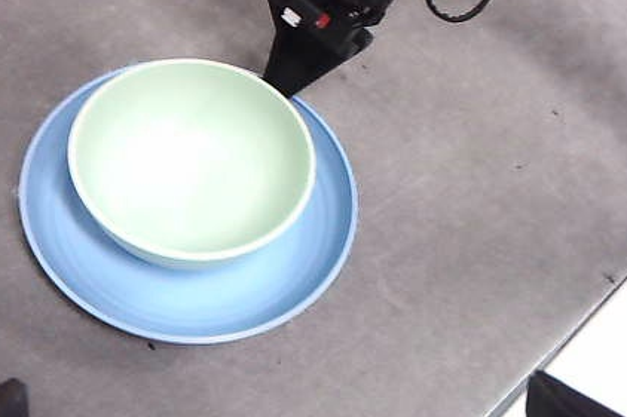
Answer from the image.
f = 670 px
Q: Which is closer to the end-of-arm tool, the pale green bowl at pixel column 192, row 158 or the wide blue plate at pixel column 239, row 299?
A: wide blue plate
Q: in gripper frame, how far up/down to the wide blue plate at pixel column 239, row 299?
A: down by 10.8 cm
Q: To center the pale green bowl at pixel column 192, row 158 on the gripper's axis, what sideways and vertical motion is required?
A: left by 5.9 cm, down by 3.9 cm
